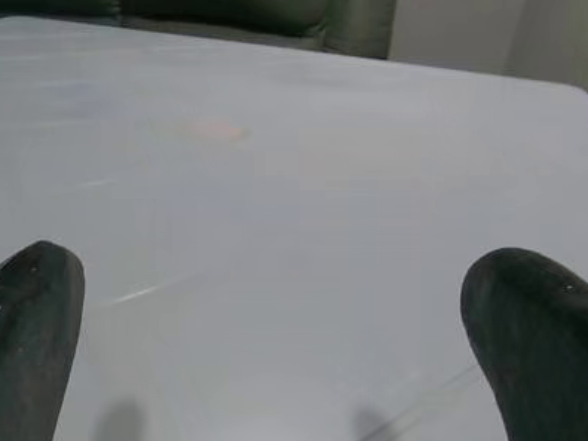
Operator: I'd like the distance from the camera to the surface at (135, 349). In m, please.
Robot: 0.222 m
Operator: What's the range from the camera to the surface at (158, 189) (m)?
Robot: 0.357 m
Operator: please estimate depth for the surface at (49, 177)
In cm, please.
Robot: 35.0 cm
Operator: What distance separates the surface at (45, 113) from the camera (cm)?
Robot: 45.3 cm
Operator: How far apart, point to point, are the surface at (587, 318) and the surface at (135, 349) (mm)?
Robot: 178 mm
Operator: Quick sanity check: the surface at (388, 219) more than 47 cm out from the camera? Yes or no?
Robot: no
